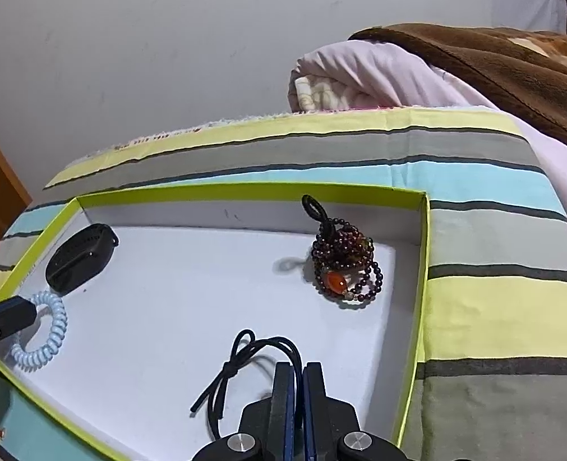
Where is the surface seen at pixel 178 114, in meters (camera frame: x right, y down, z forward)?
(-0.390, -0.445, 1.204)

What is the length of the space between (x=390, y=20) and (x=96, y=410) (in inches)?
58.54

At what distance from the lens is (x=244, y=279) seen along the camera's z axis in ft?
0.612

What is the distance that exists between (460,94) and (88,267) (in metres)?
0.439

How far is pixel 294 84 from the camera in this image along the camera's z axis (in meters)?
0.610

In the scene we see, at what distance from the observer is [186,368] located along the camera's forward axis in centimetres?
15.2

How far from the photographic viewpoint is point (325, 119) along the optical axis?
12.36 inches

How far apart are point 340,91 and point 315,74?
8.0cm

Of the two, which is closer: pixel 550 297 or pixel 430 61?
pixel 550 297

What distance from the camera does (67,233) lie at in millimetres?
260

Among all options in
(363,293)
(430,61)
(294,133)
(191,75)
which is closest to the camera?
(363,293)

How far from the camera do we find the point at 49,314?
20.7 centimetres

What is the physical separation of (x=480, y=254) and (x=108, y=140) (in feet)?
4.370

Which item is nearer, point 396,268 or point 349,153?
point 396,268

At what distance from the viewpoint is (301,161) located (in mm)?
267

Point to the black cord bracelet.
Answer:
(241, 354)

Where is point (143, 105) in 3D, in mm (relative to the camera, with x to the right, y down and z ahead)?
(-508, -477, 1145)

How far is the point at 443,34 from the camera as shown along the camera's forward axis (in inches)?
18.64
